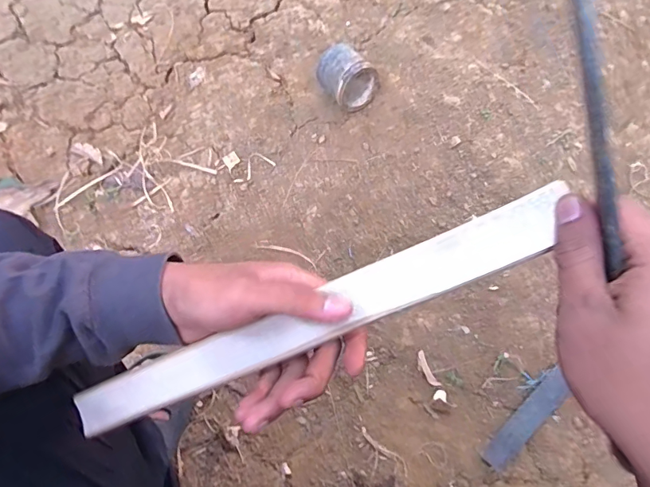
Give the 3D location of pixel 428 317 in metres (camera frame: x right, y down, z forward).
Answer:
(0.169, 0.119, 0.736)

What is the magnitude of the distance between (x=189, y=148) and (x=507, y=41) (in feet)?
2.249

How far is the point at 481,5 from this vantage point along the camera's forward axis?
0.988 meters

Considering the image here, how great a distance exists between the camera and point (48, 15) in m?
1.061

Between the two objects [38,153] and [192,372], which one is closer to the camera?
[192,372]

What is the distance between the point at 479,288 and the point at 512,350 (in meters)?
0.108

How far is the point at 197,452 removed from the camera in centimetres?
66.5

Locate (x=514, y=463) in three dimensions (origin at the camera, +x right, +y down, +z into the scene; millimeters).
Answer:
(268, 312, 644)

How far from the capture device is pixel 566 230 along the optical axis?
22.7 cm

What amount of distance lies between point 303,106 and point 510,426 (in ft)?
2.207

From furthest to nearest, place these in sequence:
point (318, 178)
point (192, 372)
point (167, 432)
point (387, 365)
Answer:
1. point (318, 178)
2. point (387, 365)
3. point (167, 432)
4. point (192, 372)

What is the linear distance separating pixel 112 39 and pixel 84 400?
94.7 centimetres

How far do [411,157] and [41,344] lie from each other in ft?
2.255

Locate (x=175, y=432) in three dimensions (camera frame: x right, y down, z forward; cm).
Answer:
(-21.2, 26.9, 64.5)

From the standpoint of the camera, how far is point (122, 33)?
3.370 ft

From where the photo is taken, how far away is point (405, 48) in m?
0.948

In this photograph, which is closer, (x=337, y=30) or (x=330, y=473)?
(x=330, y=473)

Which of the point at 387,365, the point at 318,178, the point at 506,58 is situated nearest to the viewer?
the point at 387,365

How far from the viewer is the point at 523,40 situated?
945 millimetres

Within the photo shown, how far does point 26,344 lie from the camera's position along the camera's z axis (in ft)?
0.929

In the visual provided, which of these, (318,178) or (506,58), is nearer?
(318,178)

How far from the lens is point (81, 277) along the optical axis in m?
0.285

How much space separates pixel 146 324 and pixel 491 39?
36.66 inches
